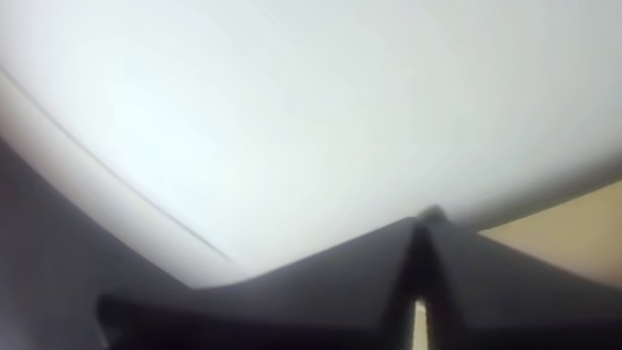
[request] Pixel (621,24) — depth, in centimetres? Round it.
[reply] 44 centimetres
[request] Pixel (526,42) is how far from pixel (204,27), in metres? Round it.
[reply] 0.49 metres
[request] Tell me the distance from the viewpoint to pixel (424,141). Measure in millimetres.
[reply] 716 millimetres
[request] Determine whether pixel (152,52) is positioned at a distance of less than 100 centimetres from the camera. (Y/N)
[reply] Y
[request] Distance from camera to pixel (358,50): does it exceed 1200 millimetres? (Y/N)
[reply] N
